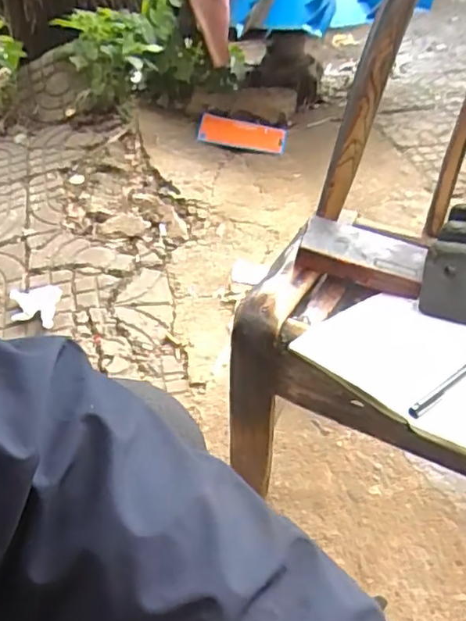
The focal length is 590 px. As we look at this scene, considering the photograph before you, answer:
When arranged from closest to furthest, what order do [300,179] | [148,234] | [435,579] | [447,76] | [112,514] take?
[112,514], [435,579], [148,234], [300,179], [447,76]

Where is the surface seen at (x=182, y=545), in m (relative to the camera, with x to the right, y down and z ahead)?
(-0.022, 0.101, 0.248)

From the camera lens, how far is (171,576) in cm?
24.2

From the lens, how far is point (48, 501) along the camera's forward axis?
0.761 feet

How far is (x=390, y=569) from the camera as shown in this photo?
0.72 metres

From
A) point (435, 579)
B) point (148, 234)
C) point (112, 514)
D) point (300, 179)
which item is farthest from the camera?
point (300, 179)

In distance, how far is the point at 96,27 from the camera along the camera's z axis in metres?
1.49

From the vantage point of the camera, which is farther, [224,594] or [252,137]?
[252,137]

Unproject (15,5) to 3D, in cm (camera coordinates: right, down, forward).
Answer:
(-62.8, -87.7, 176.0)

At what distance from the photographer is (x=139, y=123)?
1.61m

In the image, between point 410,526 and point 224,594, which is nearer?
point 224,594

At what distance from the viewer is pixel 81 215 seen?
1.29 meters

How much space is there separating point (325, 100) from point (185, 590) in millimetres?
1822

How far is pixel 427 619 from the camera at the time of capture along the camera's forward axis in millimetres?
681

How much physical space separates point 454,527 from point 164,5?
1.47 metres

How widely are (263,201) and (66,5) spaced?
2.347ft

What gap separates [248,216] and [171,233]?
0.640ft

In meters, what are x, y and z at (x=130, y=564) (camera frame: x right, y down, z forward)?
(-0.042, 0.105, 0.236)

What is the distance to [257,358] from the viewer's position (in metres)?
0.64

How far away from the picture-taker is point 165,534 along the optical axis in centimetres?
24.5

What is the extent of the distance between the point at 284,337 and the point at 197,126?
115.0cm

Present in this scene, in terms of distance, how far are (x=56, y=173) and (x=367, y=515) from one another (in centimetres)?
104.9

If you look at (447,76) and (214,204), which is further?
(447,76)
